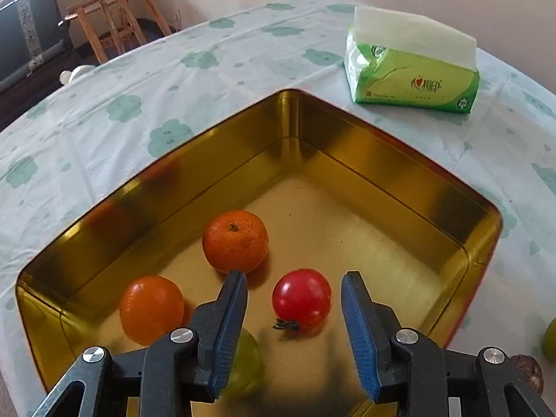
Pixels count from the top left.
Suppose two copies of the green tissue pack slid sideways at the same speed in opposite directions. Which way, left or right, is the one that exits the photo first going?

Right

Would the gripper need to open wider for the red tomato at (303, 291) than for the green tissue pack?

No

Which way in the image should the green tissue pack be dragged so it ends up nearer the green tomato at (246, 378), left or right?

Left

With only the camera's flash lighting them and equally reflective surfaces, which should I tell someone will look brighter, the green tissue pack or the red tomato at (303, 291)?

The red tomato

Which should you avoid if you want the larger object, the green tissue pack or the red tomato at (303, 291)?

The red tomato

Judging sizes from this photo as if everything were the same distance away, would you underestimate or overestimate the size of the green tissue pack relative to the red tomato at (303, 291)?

Underestimate

